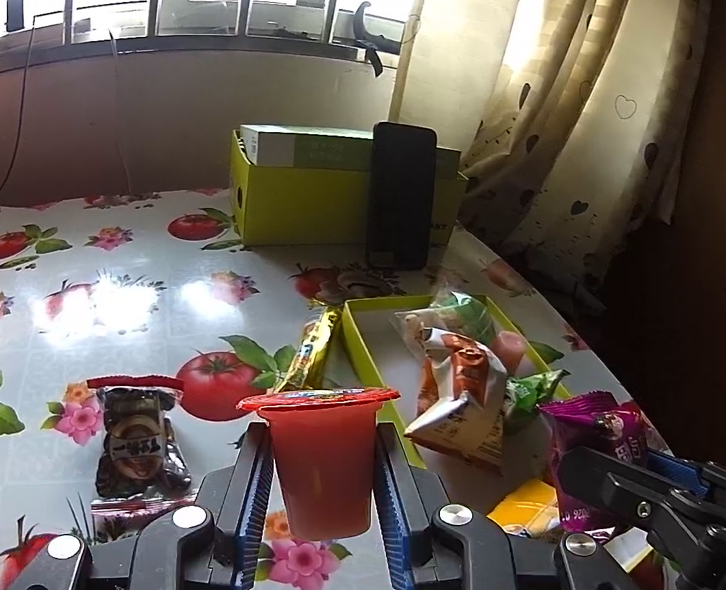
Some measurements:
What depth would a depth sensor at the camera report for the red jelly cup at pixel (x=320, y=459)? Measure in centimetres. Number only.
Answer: 10.2
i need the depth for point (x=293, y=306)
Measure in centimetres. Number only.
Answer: 37.9
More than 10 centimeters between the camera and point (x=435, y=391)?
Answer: Yes.
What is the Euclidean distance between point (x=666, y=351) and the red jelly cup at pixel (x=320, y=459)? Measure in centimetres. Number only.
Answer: 104.2
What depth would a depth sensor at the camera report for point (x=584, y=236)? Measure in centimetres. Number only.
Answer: 88.7
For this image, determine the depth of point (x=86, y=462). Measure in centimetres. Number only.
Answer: 20.6
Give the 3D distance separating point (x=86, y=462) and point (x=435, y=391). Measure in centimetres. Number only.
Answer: 23.6
